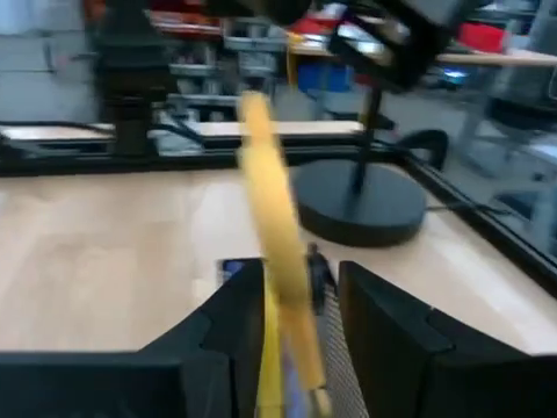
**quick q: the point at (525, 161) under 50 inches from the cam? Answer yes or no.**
no

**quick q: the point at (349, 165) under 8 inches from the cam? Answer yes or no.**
no

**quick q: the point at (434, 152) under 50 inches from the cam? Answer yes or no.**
yes

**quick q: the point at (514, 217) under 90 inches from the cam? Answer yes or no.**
yes

